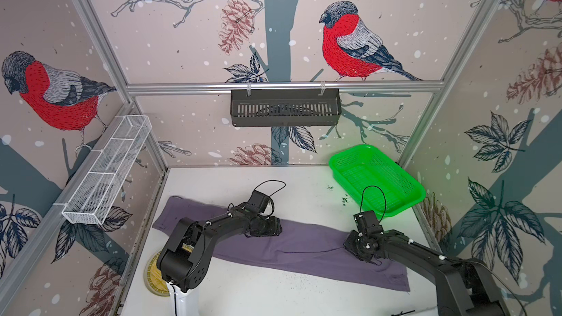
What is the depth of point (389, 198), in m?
1.108
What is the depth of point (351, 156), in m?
1.199
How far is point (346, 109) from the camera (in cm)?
106.3
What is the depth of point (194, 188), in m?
1.189
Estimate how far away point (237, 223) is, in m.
0.668
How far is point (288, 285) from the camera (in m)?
0.868
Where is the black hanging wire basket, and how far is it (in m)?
(286, 107), 1.089 m
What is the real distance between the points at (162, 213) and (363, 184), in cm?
90.2
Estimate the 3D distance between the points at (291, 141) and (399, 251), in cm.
73.7
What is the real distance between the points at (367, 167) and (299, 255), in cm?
59.2
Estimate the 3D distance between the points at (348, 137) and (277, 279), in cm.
72.3
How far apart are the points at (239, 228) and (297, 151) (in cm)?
66.8
